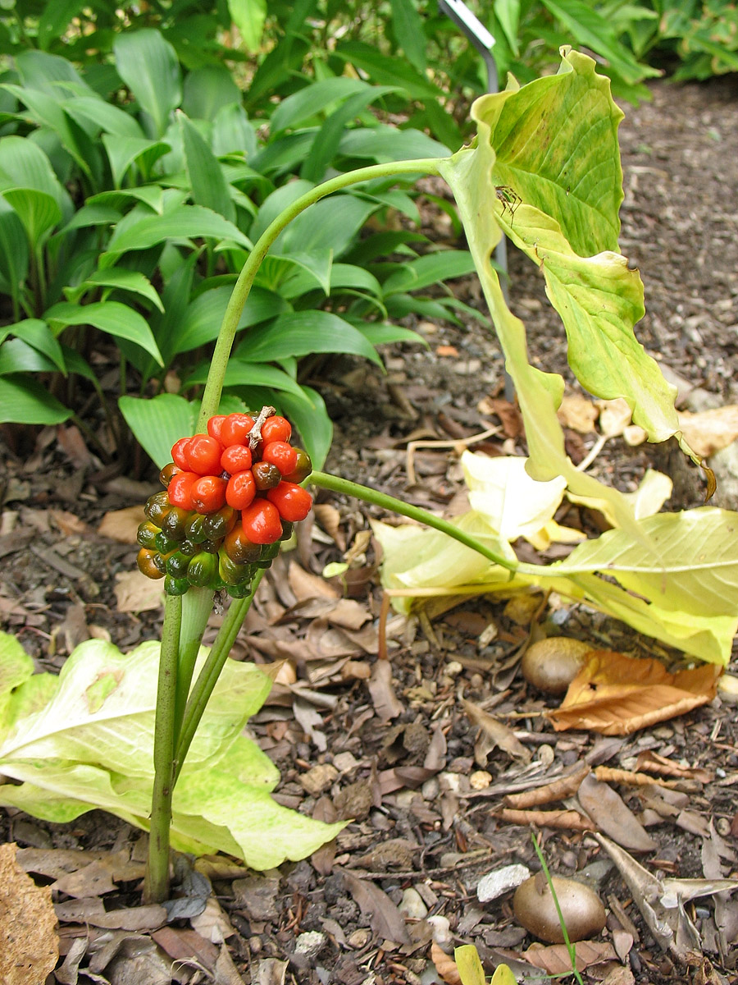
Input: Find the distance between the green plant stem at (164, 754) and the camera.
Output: Approximately 0.445 m.
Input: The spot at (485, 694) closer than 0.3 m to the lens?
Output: No.
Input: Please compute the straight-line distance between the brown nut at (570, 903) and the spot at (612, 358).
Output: Approximately 0.223 m.
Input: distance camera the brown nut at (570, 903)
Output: Approximately 0.498 m.
